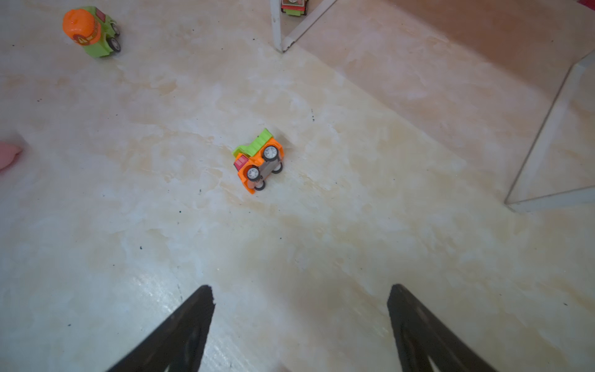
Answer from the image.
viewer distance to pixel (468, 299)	17.5cm
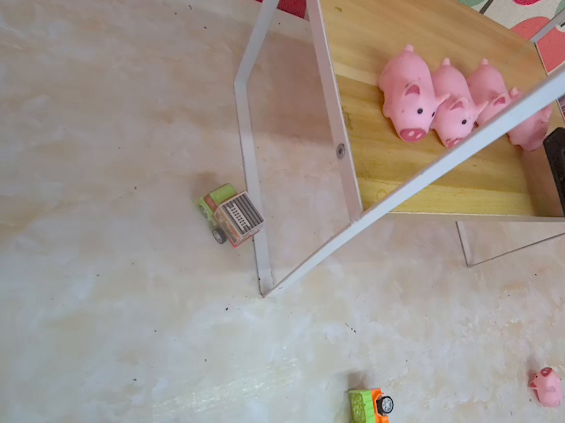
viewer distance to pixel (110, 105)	32.9cm
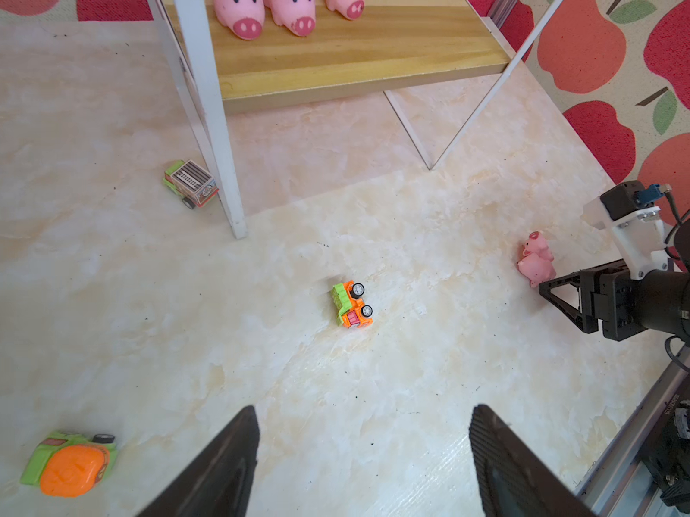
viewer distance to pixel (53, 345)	25.3cm
